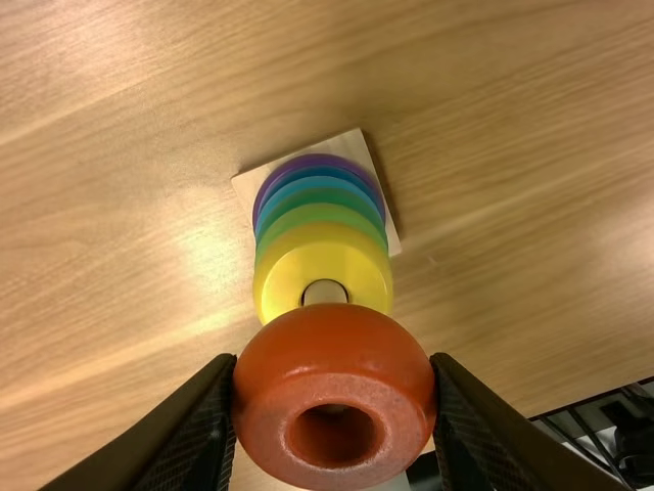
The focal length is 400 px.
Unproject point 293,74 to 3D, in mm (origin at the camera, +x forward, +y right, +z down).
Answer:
(241, -22, -102)

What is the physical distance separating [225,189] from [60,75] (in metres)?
0.115

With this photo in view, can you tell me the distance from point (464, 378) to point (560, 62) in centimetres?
24.9

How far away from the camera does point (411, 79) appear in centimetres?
24.5

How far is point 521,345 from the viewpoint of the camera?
1.011 ft

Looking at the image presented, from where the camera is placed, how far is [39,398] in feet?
0.992

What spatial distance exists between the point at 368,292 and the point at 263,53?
17.0 centimetres

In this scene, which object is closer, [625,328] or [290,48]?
[290,48]

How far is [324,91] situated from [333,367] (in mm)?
207

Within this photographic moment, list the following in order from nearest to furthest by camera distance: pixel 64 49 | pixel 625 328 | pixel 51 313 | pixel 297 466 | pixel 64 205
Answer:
pixel 297 466 → pixel 64 49 → pixel 64 205 → pixel 51 313 → pixel 625 328

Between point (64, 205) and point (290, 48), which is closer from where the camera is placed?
point (290, 48)

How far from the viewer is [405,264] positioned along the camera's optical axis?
28.2cm

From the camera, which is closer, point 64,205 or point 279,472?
point 279,472

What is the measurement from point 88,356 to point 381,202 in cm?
24.3

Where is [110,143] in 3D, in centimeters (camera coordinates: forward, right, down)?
(24.8, -13.7, -6.2)

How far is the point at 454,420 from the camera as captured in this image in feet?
0.253

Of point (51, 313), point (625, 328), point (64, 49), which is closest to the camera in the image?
point (64, 49)

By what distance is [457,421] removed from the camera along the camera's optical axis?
0.075 m

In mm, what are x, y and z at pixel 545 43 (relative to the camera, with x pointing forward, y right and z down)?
(242, 131, -122)

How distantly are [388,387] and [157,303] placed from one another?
0.248 meters

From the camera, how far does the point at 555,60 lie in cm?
24.5

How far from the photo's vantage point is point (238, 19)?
230 millimetres

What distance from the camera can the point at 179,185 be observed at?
25.8cm
